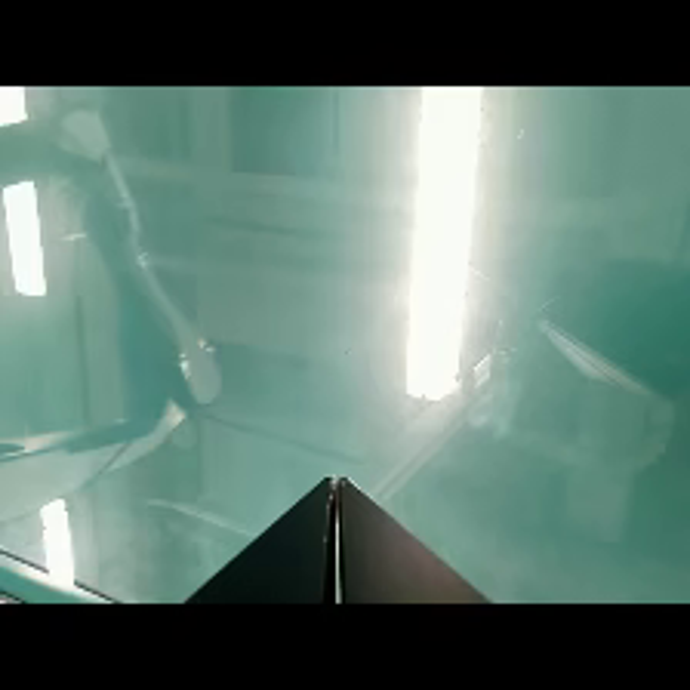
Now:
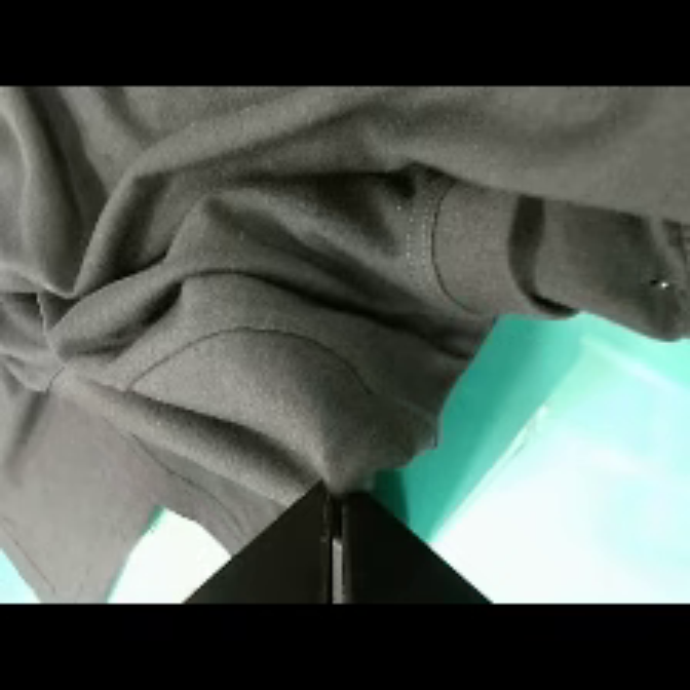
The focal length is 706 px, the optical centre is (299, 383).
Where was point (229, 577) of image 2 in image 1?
on the gripper
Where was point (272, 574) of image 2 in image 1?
on the gripper
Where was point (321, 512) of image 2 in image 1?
on the gripper
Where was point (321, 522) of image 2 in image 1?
on the gripper
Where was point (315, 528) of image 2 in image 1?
on the gripper
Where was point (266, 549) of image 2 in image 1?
on the gripper
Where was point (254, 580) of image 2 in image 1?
on the gripper
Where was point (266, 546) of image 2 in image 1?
on the gripper
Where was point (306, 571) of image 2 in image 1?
on the gripper
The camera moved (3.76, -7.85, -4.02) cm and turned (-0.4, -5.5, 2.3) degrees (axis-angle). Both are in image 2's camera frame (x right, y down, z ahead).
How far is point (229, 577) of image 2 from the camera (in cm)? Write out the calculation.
Match in image 1: it moves with the camera, so can't triangulate
Depth ≈ 11.1 cm
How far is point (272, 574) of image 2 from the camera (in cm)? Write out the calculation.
Match in image 1: it moves with the camera, so can't triangulate
Depth ≈ 11.2 cm
